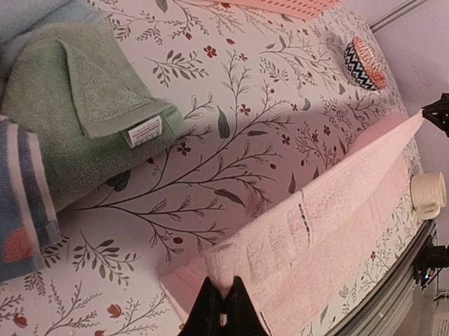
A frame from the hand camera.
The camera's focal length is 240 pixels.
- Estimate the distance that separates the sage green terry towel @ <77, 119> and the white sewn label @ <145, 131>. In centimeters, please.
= 5.2
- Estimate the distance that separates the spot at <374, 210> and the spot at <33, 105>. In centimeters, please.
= 46.3
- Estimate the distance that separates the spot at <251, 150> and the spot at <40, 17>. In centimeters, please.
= 25.0
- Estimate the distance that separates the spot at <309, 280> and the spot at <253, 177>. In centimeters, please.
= 14.3
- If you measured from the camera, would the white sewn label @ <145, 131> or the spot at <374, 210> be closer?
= white sewn label @ <145, 131>
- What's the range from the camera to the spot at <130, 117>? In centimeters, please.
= 17.0
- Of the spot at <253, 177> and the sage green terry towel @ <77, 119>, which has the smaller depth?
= sage green terry towel @ <77, 119>
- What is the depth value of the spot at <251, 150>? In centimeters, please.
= 24.7
